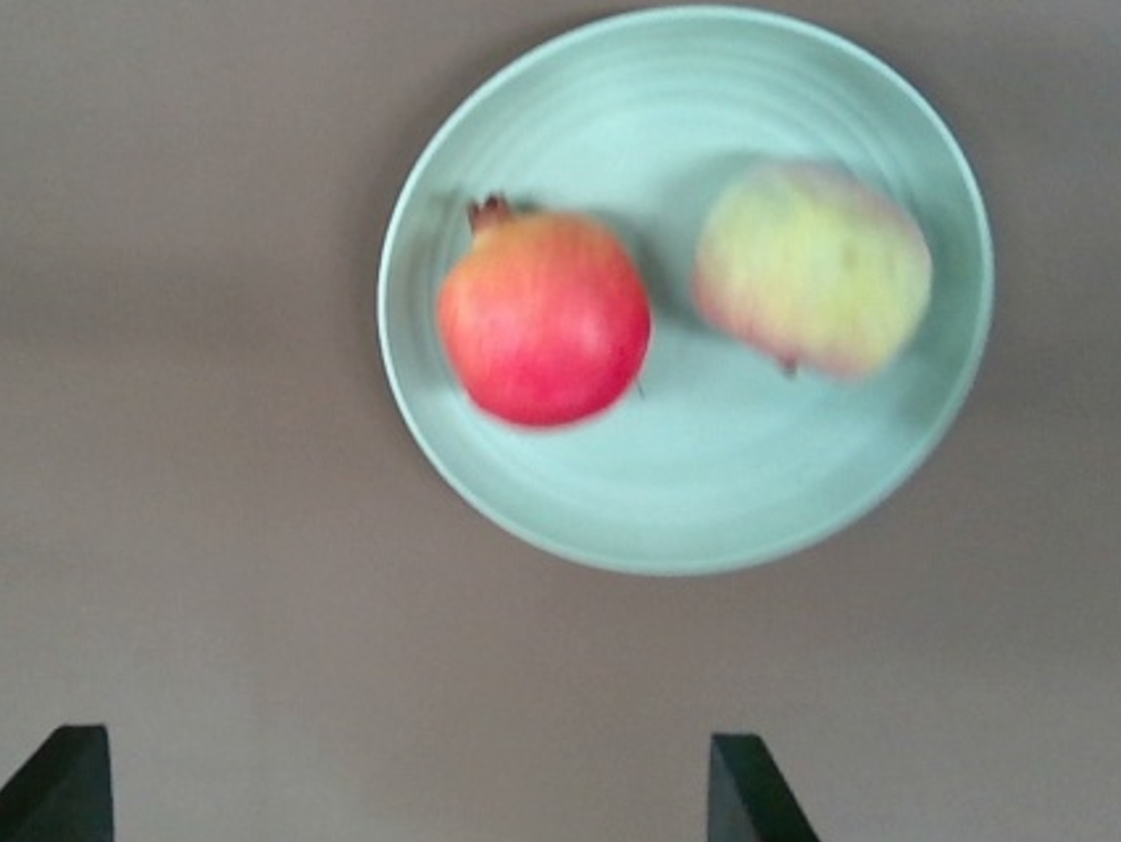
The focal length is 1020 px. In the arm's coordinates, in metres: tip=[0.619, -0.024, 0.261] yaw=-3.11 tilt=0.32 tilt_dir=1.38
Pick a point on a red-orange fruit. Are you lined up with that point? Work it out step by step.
Red-orange fruit: at (543, 322)
Where the gripper would land: (491, 307)
Gap right in the picture ≈ 0.018 m
Gap up in the picture ≈ -0.004 m
Picture right, in the arm's axes = (cos(yaw), sin(yaw)) = (cos(-3.11), sin(-3.11)) = (-1.000, -0.032)
Picture up, in the arm's axes = (-sin(yaw), cos(yaw)) = (0.032, -1.000)
Move = gap right × picture right + gap up × picture up = 0.018 × (-1.000, -0.032) + (-0.004) × (0.032, -1.000) = (-0.018, 0.003) m
New position = tip + move = (0.619, -0.024) + (-0.018, 0.003) = (0.601, -0.021) m
Distance to move = √((-0.018)² + 0.003²) = 0.018 m
Lined up (within 0.02 m)? 0.018 < 0.02, so yes
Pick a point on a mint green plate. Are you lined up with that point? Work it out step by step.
Mint green plate: at (688, 501)
Where the gripper would land: (491, 307)
Gap right in the picture ≈ 0.081 m
Gap up in the picture ≈ -0.103 m
Picture right, in the arm's axes = (cos(yaw), sin(yaw)) = (cos(-3.11), sin(-3.11)) = (-1.000, -0.032)
Picture up, in the arm's axes = (-sin(yaw), cos(yaw)) = (0.032, -1.000)
Move = gap right × picture right + gap up × picture up = 0.081 × (-1.000, -0.032) + (-0.103) × (0.032, -1.000) = (-0.084, 0.100) m
New position = tip + move = (0.619, -0.024) + (-0.084, 0.100) = (0.535, 0.076) m
Distance to move = √((-0.084)² + 0.100²) = 0.131 m
Lined up (within 0.02 m)? 0.131 ≥ 0.02, so no
